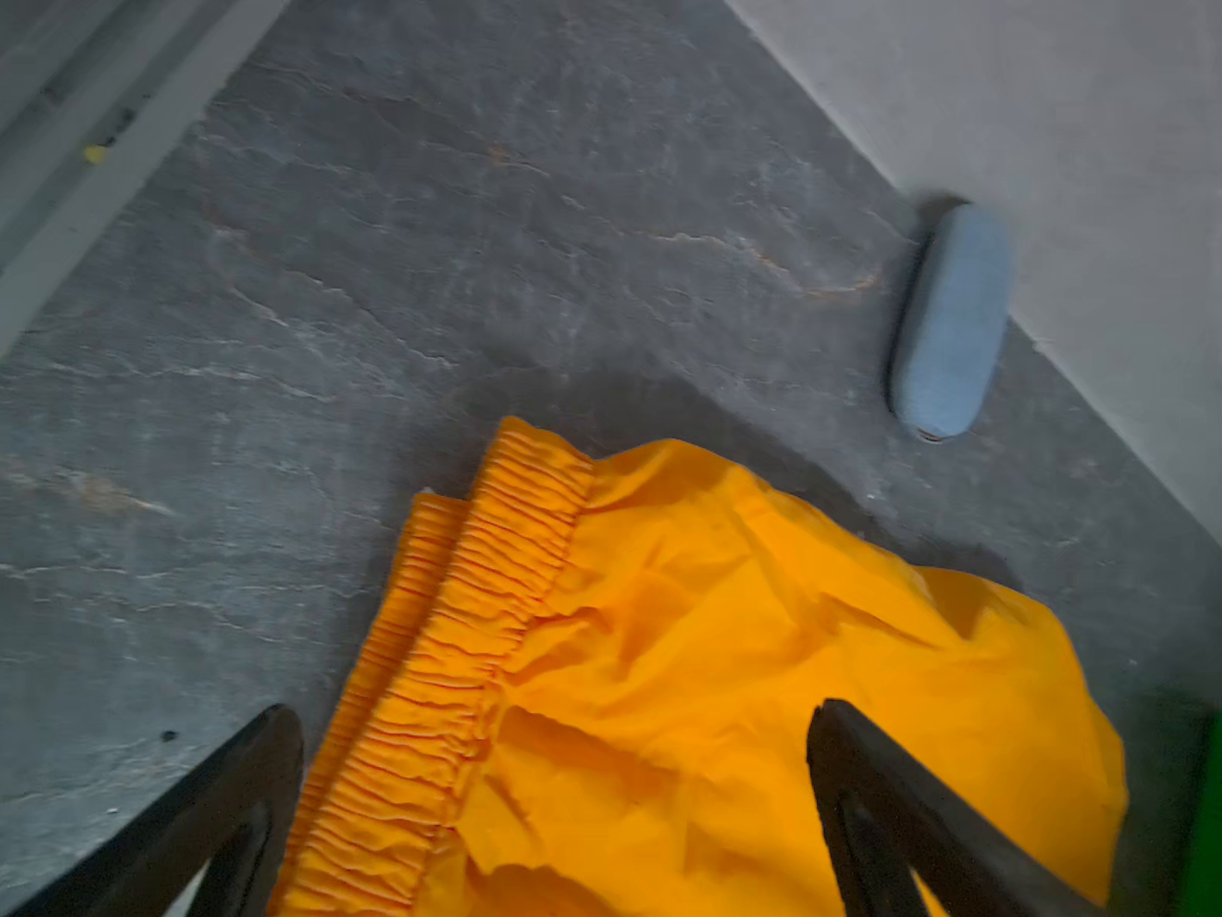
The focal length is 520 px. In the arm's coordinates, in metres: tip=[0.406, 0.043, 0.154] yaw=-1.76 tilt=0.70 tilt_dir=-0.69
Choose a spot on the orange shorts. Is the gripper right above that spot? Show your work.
Orange shorts: at (623, 624)
Spot straight below the gripper: (450, 638)
Offset right in the picture ≈ 0.074 m
Offset up in the picture ≈ -0.002 m
Picture right, in the arm's axes = (cos(yaw), sin(yaw)) = (cos(-1.76), sin(-1.76)) = (-0.188, -0.982)
Picture up, in the arm's axes = (-sin(yaw), cos(yaw)) = (0.982, -0.188)
Move = offset right × picture right + offset up × picture up = 0.074 × (-0.188, -0.982) + (-0.002) × (0.982, -0.188) = (-0.016, -0.072) m
New position = tip + move = (0.406, 0.043) + (-0.016, -0.072) = (0.390, -0.029) m
Distance to move = √((-0.016)² + (-0.072)²) = 0.074 m
Lined up (within 0.02 m)? 0.074 ≥ 0.02, so no
